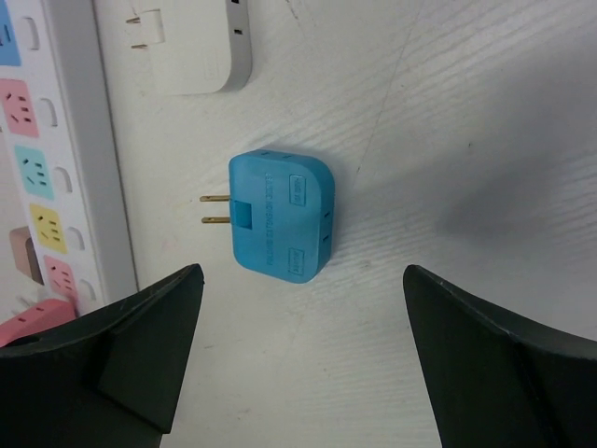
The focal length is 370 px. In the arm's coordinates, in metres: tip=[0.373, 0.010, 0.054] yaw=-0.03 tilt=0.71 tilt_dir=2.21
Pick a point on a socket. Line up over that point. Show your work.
Socket: at (34, 170)
Going straight down, the gripper lands at: (346, 237)
Gap right in the image ≈ -0.213 m
Gap up in the image ≈ 0.024 m
Image right, in the arm's axes = (cos(yaw), sin(yaw)) = (cos(-0.03), sin(-0.03)) = (1.000, -0.030)
Image up, in the arm's axes = (-sin(yaw), cos(yaw)) = (0.030, 1.000)
Move = gap right * image right + gap up * image up = -0.213 * (1.000, -0.030) + 0.024 * (0.030, 1.000) = (-0.212, 0.030) m
New position = tip + move = (0.373, 0.010) + (-0.212, 0.030) = (0.161, 0.040) m
Length of the move = sqrt((-0.212)^2 + 0.030^2) = 0.214 m
Lined up to begin with (within 0.02 m)? 0.214 >= 0.02, so no
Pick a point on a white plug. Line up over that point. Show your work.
White plug: at (198, 39)
Going straight down, the gripper lands at: (346, 237)
Gap right in the image ≈ -0.071 m
Gap up in the image ≈ 0.095 m
Image right, in the arm's axes = (cos(yaw), sin(yaw)) = (cos(-0.03), sin(-0.03)) = (1.000, -0.030)
Image up, in the arm's axes = (-sin(yaw), cos(yaw)) = (0.030, 1.000)
Move = gap right * image right + gap up * image up = -0.071 * (1.000, -0.030) + 0.095 * (0.030, 1.000) = (-0.068, 0.097) m
New position = tip + move = (0.373, 0.010) + (-0.068, 0.097) = (0.305, 0.107) m
Length of the move = sqrt((-0.068)^2 + 0.097^2) = 0.118 m
Lined up to begin with (within 0.02 m)? 0.118 >= 0.02, so no
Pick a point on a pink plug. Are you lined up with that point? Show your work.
Pink plug: at (50, 313)
Going straight down, the gripper lands at: (346, 237)
Gap right in the image ≈ -0.222 m
Gap up in the image ≈ -0.087 m
Image right, in the arm's axes = (cos(yaw), sin(yaw)) = (cos(-0.03), sin(-0.03)) = (1.000, -0.030)
Image up, in the arm's axes = (-sin(yaw), cos(yaw)) = (0.030, 1.000)
Move = gap right * image right + gap up * image up = -0.222 * (1.000, -0.030) + (-0.087) * (0.030, 1.000) = (-0.225, -0.080) m
New position = tip + move = (0.373, 0.010) + (-0.225, -0.080) = (0.148, -0.070) m
Length of the move = sqrt((-0.225)^2 + (-0.080)^2) = 0.239 m
Lined up (within 0.02 m)? 0.239 >= 0.02, so no
